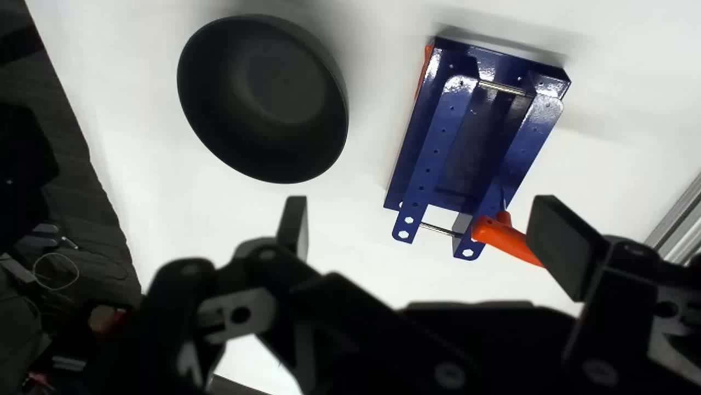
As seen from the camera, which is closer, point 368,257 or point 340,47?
point 340,47

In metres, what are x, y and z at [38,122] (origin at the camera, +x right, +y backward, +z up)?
(-1.607, -2.054, 0.394)

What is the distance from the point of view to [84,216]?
2.275 meters

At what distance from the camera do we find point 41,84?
184.1cm

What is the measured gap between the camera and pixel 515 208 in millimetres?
479

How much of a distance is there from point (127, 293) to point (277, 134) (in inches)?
103.58

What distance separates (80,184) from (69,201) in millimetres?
184

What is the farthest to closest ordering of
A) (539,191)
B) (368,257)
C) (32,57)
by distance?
(32,57)
(368,257)
(539,191)

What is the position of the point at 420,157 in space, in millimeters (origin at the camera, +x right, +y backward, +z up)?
(64, -376, 39)

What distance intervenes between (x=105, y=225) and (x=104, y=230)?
0.048m

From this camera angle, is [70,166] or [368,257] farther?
[70,166]

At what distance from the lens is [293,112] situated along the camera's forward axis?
456 mm

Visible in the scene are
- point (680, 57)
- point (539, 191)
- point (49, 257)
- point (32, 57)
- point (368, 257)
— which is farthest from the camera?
point (49, 257)

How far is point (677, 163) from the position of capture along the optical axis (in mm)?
408

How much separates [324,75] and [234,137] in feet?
0.409

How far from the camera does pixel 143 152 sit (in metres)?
0.552

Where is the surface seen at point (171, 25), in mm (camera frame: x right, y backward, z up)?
(-198, -439, 190)

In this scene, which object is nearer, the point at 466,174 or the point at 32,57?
the point at 466,174

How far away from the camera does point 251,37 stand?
1.322 feet

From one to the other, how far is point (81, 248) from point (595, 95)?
2.805 meters

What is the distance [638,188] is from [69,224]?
2.739 m

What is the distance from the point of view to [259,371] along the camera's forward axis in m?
0.818

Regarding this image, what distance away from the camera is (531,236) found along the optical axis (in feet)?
0.522
